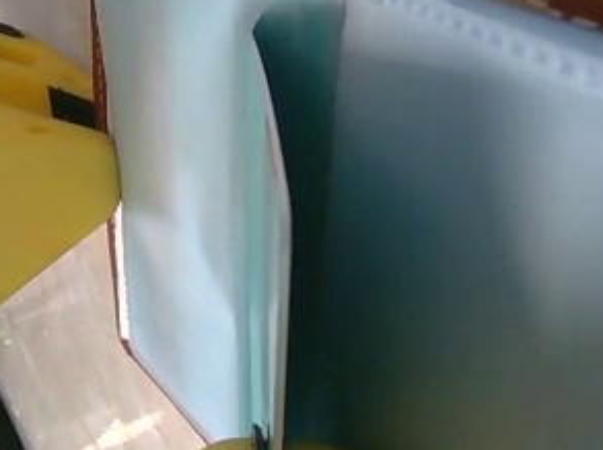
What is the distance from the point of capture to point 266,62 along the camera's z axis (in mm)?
99

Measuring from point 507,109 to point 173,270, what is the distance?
0.258ft

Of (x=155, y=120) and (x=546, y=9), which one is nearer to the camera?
(x=546, y=9)

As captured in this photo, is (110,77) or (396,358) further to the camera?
(110,77)

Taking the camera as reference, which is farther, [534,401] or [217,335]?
[217,335]

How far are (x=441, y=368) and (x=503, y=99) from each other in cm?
3.0

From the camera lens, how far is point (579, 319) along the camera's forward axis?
7.0cm

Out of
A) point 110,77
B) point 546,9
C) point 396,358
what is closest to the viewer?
point 546,9

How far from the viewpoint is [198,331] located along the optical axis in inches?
5.19

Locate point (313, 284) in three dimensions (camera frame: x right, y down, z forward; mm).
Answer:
(1, 7, 101)

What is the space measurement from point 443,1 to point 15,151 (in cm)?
8.0

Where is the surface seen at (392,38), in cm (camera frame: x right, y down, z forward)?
(0.9, -1.9, 8.0)

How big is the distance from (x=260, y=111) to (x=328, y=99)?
0.040 feet

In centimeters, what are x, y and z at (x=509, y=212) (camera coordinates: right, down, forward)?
(1.9, -0.1, 7.4)

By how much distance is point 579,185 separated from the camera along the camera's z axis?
67mm

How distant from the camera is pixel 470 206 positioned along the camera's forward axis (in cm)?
7.7

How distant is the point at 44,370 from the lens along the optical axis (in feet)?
0.93

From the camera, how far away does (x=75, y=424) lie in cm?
26.4

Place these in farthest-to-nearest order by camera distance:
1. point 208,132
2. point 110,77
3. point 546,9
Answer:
point 110,77, point 208,132, point 546,9

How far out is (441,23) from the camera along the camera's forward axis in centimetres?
7.5

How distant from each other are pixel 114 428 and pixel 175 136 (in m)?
0.13

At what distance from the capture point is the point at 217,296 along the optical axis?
124 millimetres

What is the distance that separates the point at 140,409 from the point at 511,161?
0.494 ft
